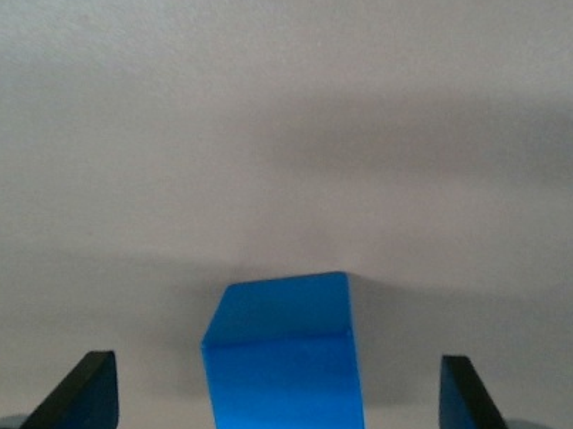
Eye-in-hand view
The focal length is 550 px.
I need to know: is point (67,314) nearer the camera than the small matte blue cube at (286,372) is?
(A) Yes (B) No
(B)
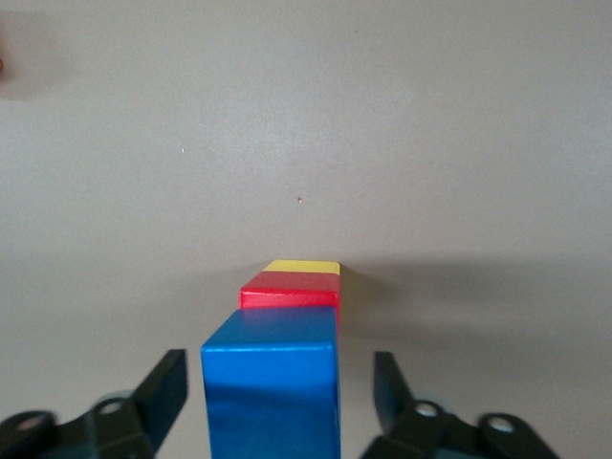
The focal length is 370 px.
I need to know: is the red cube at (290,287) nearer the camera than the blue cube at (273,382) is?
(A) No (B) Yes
(A)
